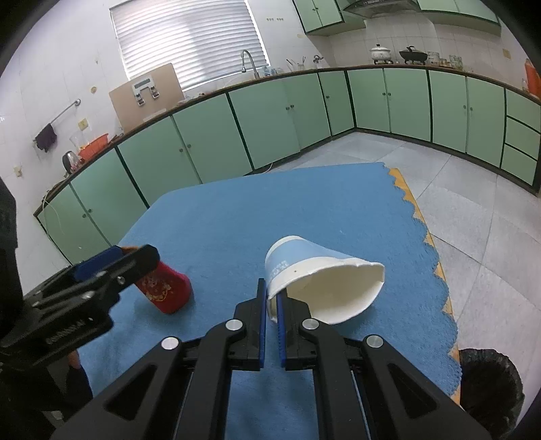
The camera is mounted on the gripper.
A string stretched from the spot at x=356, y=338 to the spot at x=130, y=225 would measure 1.633 m.
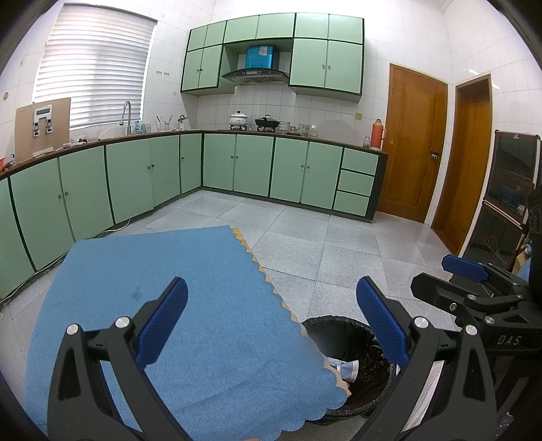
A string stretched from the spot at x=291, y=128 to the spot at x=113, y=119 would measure 2.006 m.
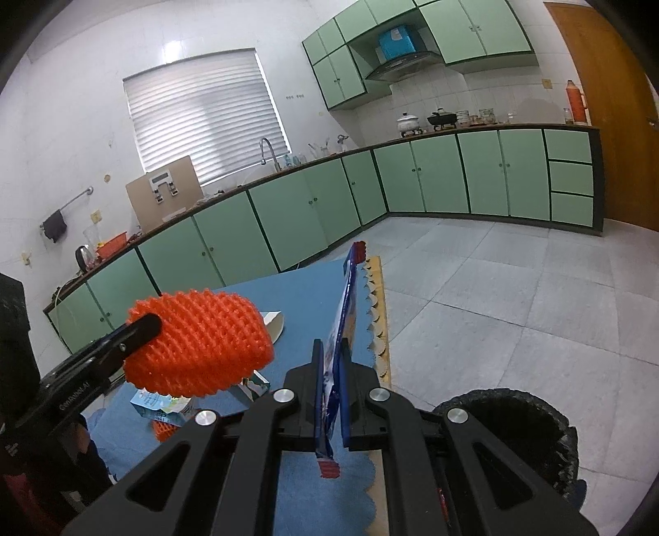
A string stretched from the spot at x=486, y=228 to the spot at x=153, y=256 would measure 2.395 m.
